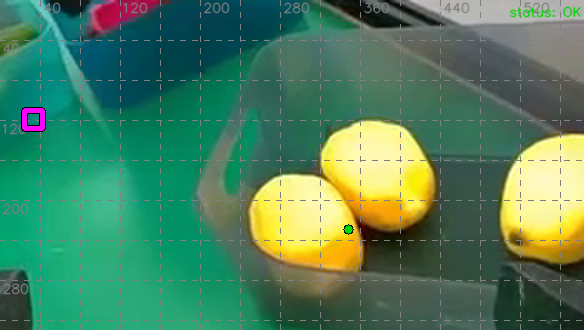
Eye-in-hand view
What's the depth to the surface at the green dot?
About 34.2 cm

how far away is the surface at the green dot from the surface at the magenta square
About 30.5 cm

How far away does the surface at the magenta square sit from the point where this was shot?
About 53.2 cm

